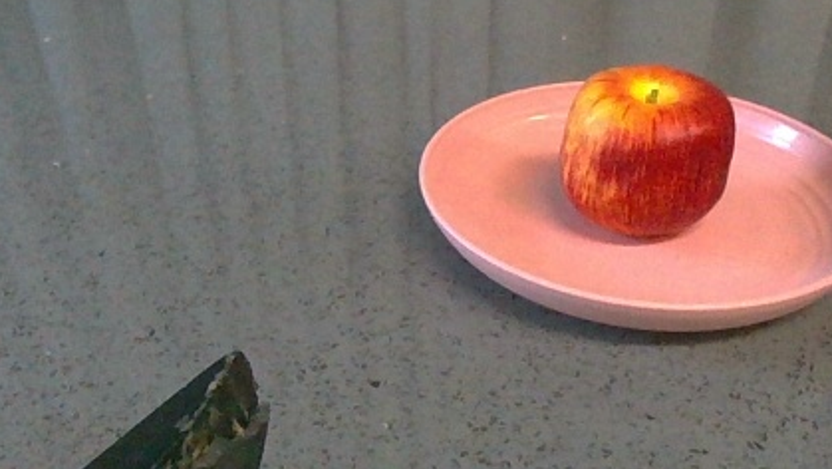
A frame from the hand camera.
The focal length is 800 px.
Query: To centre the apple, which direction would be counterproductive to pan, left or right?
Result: Left
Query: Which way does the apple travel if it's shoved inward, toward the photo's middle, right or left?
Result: Left
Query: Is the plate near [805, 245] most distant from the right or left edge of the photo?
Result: Left
